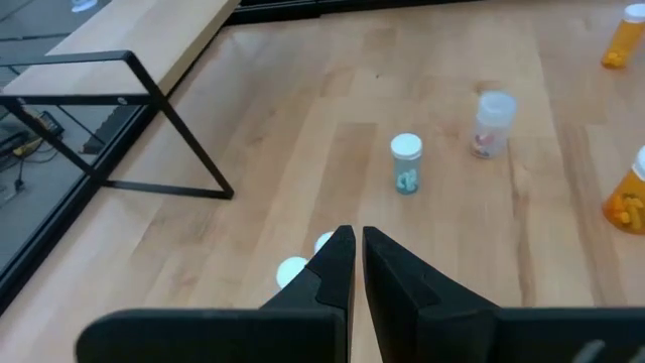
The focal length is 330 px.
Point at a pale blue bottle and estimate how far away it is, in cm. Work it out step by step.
Location: (406, 145)
Edge pixels: (394, 163), (419, 163)
Size in the image = 419 - 394 = 25 px
Actual size ~ 2.2 cm
Depth = focal length * actual size / size in the image = 330 * 2.2 / 25 = 29.0 cm
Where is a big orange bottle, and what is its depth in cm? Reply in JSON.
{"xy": [617, 51], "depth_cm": 35.6}
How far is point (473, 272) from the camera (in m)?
0.265
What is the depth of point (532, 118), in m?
0.348
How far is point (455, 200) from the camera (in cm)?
30.9
